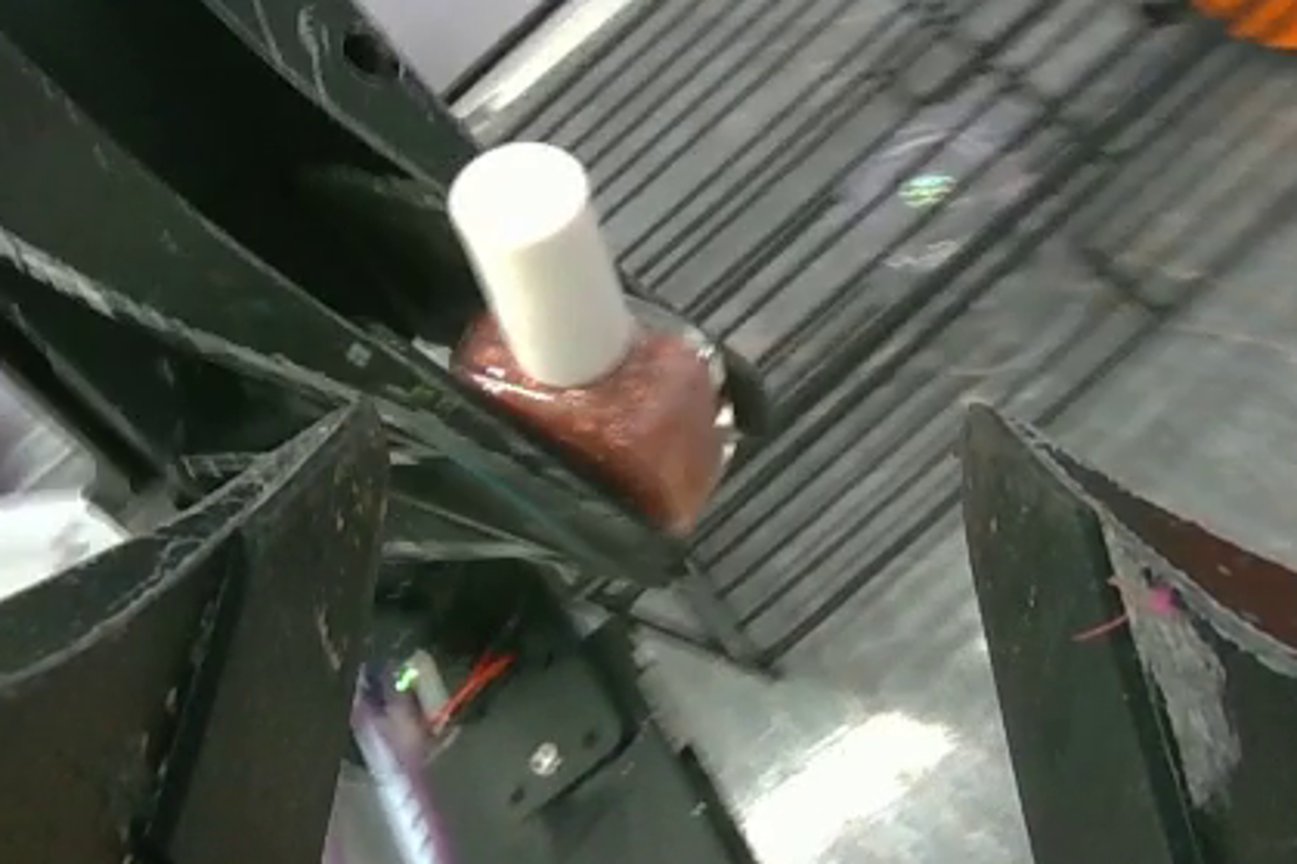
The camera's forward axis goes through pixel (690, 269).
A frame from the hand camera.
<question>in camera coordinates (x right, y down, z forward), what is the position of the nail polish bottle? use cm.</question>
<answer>(-1.0, 1.6, 16.3)</answer>
